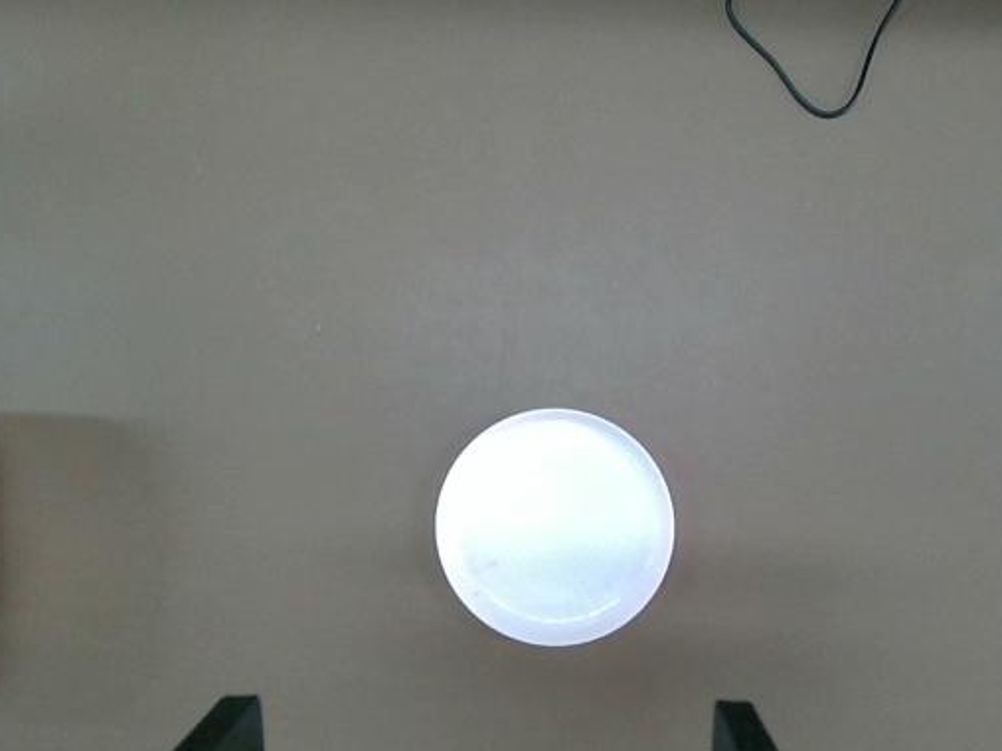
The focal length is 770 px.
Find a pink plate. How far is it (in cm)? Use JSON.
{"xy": [554, 526], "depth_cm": 61.2}
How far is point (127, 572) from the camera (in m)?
0.64
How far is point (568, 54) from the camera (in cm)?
60.7
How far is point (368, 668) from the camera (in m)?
0.63
